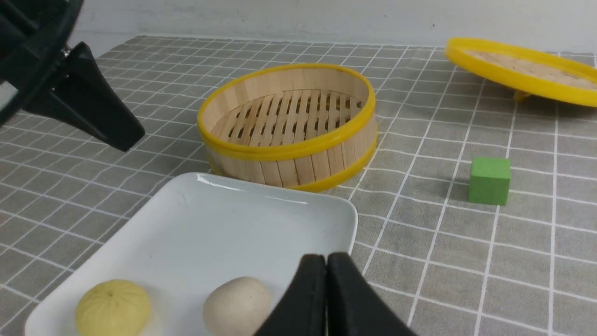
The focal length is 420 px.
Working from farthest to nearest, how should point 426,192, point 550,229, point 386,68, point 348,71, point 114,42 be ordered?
point 114,42 → point 386,68 → point 348,71 → point 426,192 → point 550,229

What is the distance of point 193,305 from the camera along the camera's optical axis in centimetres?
36.4

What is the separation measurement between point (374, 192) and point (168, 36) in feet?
2.613

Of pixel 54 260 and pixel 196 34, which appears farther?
pixel 196 34

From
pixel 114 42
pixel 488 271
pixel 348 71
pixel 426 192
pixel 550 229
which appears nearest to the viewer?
pixel 488 271

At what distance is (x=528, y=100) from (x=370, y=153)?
24.2 centimetres

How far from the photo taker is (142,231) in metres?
0.440

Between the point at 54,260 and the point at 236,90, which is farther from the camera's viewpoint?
the point at 236,90

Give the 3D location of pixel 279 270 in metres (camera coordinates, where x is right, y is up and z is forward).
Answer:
(-0.025, -0.085, 0.379)

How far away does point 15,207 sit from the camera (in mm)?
558

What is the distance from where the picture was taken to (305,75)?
1.971 ft

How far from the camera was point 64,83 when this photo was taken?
0.273m

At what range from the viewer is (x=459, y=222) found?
0.409 meters

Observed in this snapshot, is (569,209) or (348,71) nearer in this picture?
(569,209)

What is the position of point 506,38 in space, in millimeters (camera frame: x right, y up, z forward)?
(336, 230, 716)

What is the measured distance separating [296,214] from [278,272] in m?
0.073

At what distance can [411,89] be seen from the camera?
25.34 inches

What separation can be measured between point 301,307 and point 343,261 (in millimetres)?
25

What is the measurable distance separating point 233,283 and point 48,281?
0.237 meters

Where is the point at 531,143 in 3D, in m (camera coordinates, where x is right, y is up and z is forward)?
(0.261, 0.038, 0.495)

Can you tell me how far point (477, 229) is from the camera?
39.8 cm

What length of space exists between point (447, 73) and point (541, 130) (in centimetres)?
19.8

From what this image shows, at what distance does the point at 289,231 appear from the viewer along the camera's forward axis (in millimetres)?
417
